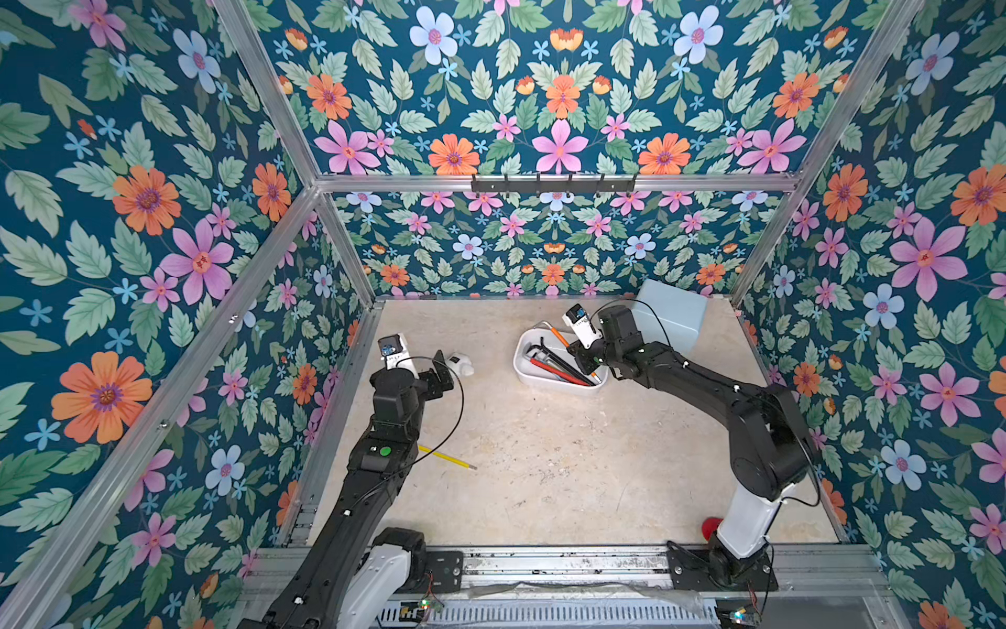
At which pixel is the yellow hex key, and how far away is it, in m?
(466, 465), 0.895 m
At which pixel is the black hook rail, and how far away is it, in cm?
(549, 183), 93.6 cm
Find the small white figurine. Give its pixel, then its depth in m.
(460, 362), 1.028 m
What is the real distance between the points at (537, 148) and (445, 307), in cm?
56.0
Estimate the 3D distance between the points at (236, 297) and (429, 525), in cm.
58.3
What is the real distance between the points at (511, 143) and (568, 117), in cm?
14.1
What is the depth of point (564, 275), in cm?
120.2
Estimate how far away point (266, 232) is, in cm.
81.2
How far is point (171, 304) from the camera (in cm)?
60.4
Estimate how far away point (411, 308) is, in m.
1.205
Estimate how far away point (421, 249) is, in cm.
112.0
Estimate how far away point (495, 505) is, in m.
0.836
